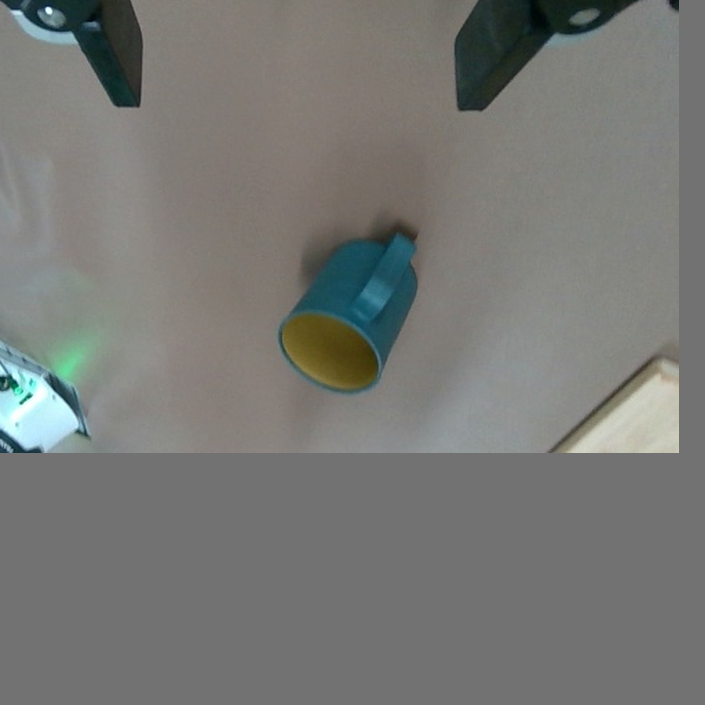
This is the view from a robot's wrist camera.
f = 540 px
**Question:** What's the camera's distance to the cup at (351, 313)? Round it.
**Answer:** 36 cm

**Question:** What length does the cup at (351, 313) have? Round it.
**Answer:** 12 cm

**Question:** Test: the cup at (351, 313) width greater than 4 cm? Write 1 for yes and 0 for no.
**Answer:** 1

